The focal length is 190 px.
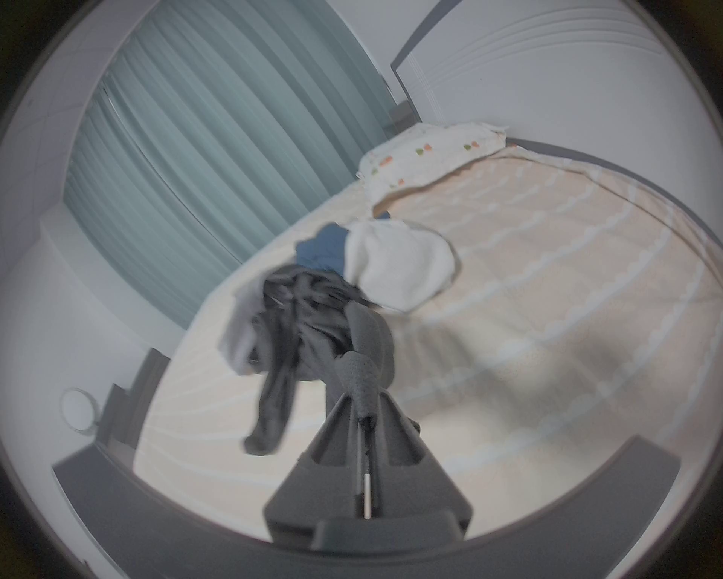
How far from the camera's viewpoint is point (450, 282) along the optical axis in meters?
0.239

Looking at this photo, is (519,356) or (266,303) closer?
(519,356)

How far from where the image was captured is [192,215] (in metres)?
1.240

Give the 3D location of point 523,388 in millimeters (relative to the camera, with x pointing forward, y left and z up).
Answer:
(126, -141, -85)

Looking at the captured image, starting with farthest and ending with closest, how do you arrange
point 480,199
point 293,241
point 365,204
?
1. point 293,241
2. point 365,204
3. point 480,199

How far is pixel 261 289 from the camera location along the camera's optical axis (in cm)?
33.1

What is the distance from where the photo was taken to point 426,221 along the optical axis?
361 millimetres

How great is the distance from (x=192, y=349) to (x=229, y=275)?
110.0 cm

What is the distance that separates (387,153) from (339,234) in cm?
44.0

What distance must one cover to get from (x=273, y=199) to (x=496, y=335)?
1538 millimetres

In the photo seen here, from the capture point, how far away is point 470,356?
0.569 ft

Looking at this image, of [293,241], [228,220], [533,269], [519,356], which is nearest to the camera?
[519,356]

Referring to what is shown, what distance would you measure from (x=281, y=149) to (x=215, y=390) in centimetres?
138.6

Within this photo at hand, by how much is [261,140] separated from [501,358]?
1.578 metres

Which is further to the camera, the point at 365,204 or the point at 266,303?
the point at 365,204

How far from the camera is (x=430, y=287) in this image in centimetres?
23.4

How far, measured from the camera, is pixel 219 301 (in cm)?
96.2

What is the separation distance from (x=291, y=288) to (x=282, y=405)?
199 millimetres

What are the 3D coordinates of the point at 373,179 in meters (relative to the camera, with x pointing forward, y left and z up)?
(0.509, -0.036, 0.310)

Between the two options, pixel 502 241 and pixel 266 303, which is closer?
pixel 502 241

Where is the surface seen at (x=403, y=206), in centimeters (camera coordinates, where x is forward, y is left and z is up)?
(44.7, -10.4, 20.1)

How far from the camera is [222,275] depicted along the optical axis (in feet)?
5.404

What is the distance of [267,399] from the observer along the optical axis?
0.258 m
